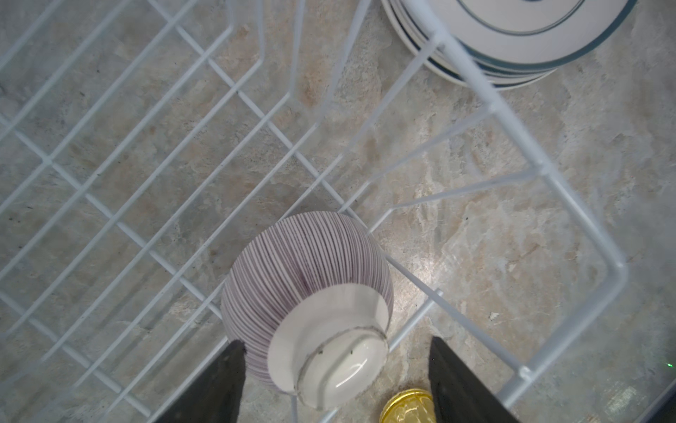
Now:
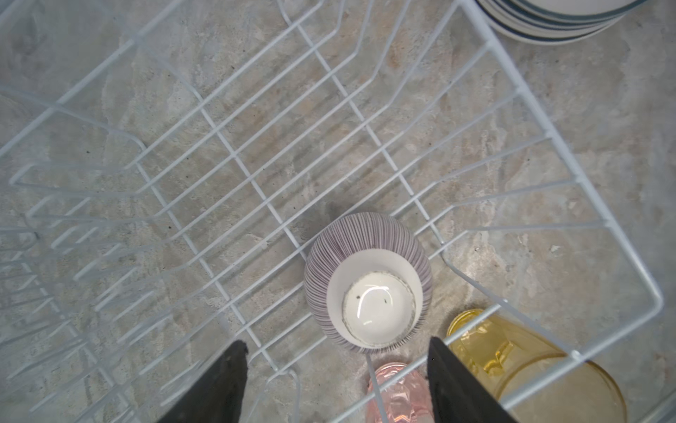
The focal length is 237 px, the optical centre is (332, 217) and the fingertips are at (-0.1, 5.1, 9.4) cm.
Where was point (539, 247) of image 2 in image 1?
[478, 315]
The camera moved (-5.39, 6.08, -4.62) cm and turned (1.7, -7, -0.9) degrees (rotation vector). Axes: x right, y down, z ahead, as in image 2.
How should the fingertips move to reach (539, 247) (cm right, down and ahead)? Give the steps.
Match in image 1: (478, 315)
Lens distortion: small
Without the rotation = (478, 315) rotated by (-1.7, 7, 0.9) degrees = (522, 335)
Disparity in y = 335 - 247 = 88 px
Pixels from centre = 335 - 217 = 118 px
Depth = (focal length * move down - pixels from centre * move ahead) / disparity = (237 * 6.08 - 118 * (-4.62)) / 88 = (1440.96 - (-545.16)) / 88 = 1986.12 / 88 = 22.6 cm
Right of the camera ≈ 19.9 cm
Down from the camera ≈ 2.6 cm
From the fingertips = (right, down, depth) - fingertips = (19.9, 2.6, 22.6) - (-0.1, 5.1, 9.4) = (20.0, -2.5, 13.2) cm
If I closed now, would that point be between the fingertips? no
